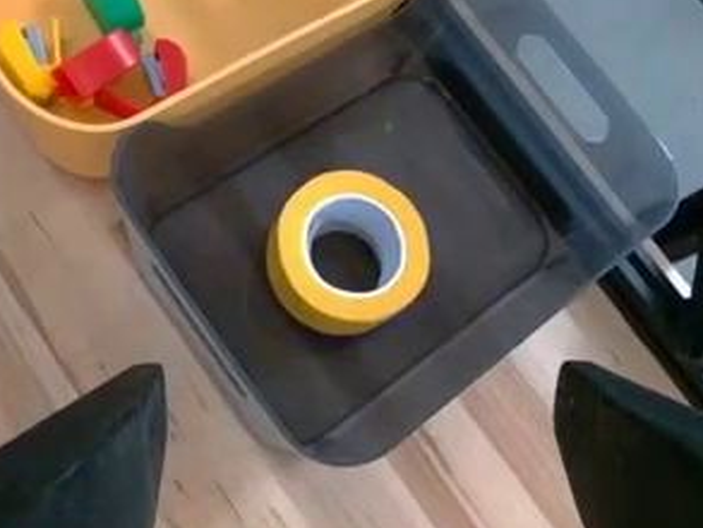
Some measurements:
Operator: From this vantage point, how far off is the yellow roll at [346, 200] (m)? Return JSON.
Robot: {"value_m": 0.303}
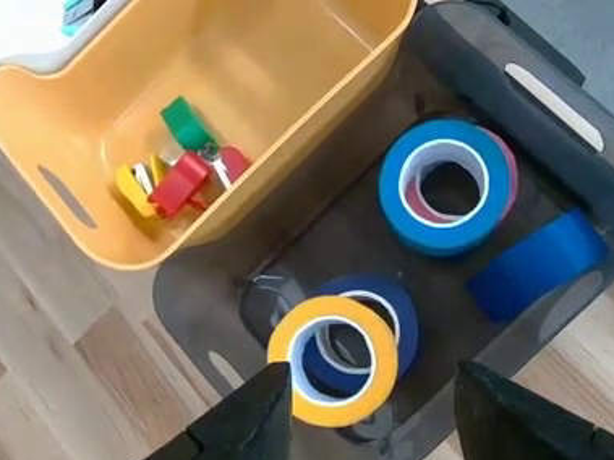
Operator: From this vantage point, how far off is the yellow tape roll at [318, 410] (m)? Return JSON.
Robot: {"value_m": 0.242}
